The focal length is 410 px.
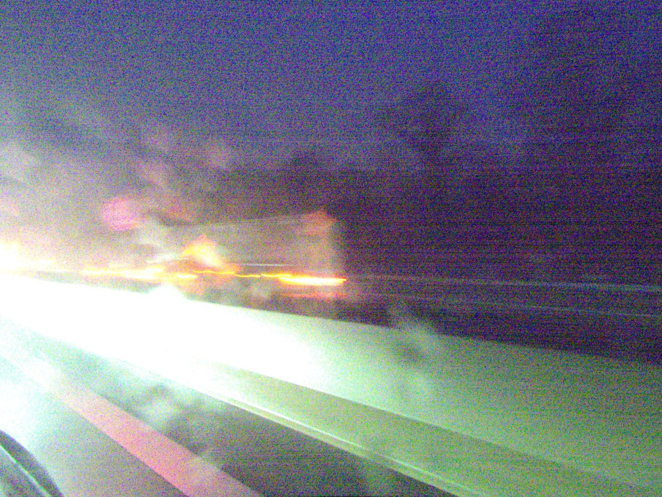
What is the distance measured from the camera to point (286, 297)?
1961cm

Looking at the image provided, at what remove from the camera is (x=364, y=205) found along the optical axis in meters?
43.1

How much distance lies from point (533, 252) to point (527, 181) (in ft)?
23.3

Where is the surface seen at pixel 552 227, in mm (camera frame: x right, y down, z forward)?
(19663, -1756, 35854)

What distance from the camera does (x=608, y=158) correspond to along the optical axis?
27.9 metres

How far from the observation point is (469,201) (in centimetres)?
5027

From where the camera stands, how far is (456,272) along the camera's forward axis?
3554 centimetres

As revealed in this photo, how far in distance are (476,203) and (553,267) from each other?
20.3 metres

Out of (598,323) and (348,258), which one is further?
(348,258)

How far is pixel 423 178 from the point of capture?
5529 centimetres

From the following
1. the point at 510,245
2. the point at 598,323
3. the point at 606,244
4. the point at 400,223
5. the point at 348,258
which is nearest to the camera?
the point at 598,323

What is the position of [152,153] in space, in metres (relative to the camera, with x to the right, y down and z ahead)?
(-0.74, -0.38, 1.74)

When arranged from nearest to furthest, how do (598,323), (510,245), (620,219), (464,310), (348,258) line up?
(598,323) → (464,310) → (348,258) → (620,219) → (510,245)

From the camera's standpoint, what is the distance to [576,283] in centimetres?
2529

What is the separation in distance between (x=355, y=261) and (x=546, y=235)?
47.0ft

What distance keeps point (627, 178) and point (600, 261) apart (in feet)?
20.6

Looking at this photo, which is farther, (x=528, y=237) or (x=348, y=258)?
(x=528, y=237)

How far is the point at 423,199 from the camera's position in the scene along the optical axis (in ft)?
147

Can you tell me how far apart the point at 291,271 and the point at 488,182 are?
35629 millimetres

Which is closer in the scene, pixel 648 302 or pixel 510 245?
pixel 648 302

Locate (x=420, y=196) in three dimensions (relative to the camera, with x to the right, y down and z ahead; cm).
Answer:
(1178, -666, 5390)

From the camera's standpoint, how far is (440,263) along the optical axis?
3835 cm

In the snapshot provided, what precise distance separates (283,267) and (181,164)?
2074 cm
